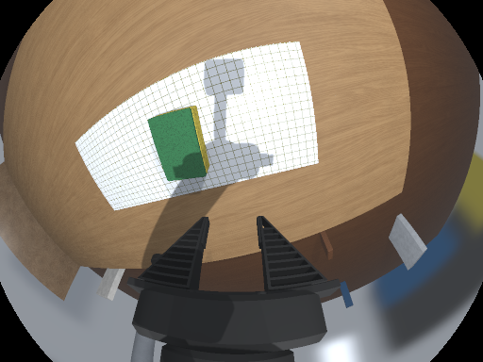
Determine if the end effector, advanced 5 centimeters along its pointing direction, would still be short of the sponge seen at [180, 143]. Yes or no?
yes
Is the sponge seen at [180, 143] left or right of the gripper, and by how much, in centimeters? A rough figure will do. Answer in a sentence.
The TCP must translate sideways to align with the sponge seen at [180, 143], by 8 centimeters to the left.
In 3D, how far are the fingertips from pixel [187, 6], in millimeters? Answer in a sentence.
The separation between the fingertips and pixel [187, 6] measures 296 millimeters.
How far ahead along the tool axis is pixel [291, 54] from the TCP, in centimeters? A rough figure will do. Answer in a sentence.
In the pointing direction, the distance still to close between the jaws and pixel [291, 54] is 15 centimeters.
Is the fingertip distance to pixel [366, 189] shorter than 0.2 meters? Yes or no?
no
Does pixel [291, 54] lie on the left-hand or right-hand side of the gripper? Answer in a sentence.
Pixel [291, 54] is positioned to the gripper's right.
